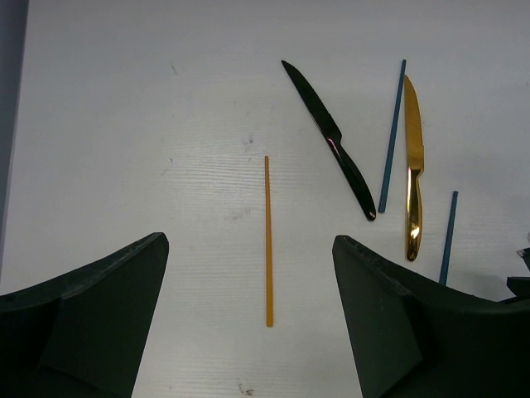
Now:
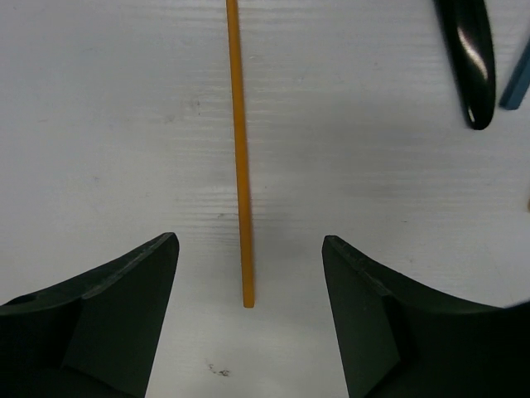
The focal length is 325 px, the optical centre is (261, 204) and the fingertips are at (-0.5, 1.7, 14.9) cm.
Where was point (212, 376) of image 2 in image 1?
[240, 395]
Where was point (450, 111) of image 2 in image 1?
[358, 214]
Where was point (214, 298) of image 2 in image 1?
[245, 325]
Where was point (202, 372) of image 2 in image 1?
[233, 393]
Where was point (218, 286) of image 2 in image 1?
[250, 314]
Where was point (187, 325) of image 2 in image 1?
[223, 350]
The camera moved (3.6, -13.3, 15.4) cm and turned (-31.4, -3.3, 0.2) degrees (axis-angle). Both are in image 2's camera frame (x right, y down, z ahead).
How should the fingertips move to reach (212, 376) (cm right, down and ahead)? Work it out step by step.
Match in image 1: (240, 395)
Lens distortion: small
Corrected for the turn = (240, 395) rotated by (31.4, 3.3, -0.2) degrees = (261, 198)
Shift in y = 198 - 376 = -178 px
Pixels from centre = 198 - 204 = -6 px
Depth = (focal length * move down - pixels from centre * move ahead) / shift = (325 * (-13.3) - (-6) * 15.4) / (-178) = (-4322.5 - (-92.4)) / (-178) = -4230.1 / (-178) = 23.8 cm
Right of the camera ≈ -3.7 cm
Down from the camera ≈ 12.7 cm
Offset = (right, down, depth) - fingertips = (-3.7, 12.7, 23.8) - (-0.5, 1.7, 14.9) = (-3.2, 11.0, 8.9) cm
Would closing now pinch that exact spot? no
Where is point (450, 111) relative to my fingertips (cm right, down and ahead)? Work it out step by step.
Match in image 1: (358, 214)
Lens distortion: small
Corrected for the turn = (358, 214) rotated by (31.4, 3.3, -0.2) degrees = (396, 17)
Shift in y = 17 - 111 = -94 px
Pixels from centre = 17 - 204 = -187 px
Depth = (focal length * move down - pixels from centre * move ahead) / shift = (325 * (-13.3) - (-187) * 15.4) / (-94) = (-4322.5 - (-2879.8)) / (-94) = -1442.7 / (-94) = 15.3 cm
Right of the camera = (x - centre x) * depth / focal length = (450 - 261) * 15.3 / 325 = 8.9 cm
Down from the camera = (y - centre y) * depth / focal length = (111 - 204) * 15.3 / 325 = -4.4 cm
Offset = (right, down, depth) - fingertips = (8.9, -4.4, 15.3) - (-0.5, 1.7, 14.9) = (9.4, -6.1, 0.4) cm
Would closing now pinch that exact spot? no
